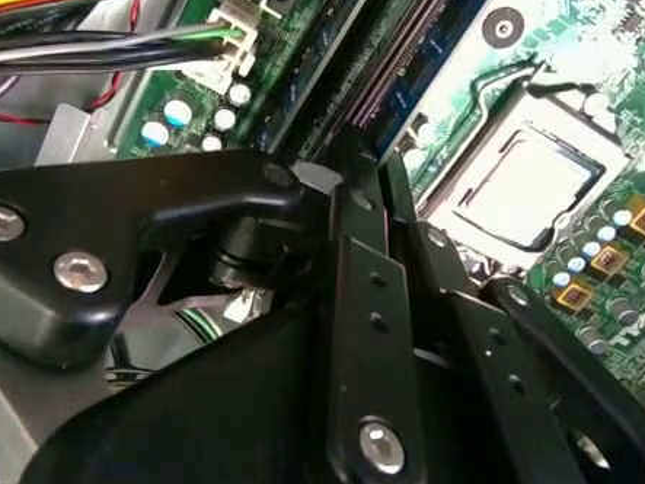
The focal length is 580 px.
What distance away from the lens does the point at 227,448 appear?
0.067m

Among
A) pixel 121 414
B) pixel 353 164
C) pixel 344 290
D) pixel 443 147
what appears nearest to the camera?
pixel 121 414

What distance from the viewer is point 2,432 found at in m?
0.067

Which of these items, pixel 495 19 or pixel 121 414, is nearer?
pixel 121 414

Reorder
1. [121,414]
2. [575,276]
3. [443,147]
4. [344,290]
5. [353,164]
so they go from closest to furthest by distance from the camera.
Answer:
[121,414] → [344,290] → [353,164] → [443,147] → [575,276]

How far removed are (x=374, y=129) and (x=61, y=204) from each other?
0.099 m

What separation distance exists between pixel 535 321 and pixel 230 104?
0.097 m

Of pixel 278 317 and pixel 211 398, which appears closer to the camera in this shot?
pixel 211 398

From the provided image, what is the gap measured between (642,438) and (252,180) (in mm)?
80

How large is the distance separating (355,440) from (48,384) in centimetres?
3.7

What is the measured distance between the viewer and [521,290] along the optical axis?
0.127 metres

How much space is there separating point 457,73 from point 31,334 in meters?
0.137

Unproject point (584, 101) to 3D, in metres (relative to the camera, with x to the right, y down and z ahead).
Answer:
(0.079, -0.042, 0.171)

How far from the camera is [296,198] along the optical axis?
115mm

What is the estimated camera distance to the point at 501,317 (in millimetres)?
106

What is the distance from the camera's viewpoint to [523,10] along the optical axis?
0.157 metres

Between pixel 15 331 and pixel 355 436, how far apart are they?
42mm

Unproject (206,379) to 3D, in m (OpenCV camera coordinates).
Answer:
(-0.015, 0.017, 0.074)

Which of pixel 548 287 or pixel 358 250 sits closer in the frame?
pixel 358 250

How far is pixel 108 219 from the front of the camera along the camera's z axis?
3.28 inches

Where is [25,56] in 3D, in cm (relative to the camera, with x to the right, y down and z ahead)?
(-5.7, -3.5, 10.7)

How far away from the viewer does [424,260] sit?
0.398 feet

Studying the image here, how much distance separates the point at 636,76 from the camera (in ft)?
0.556
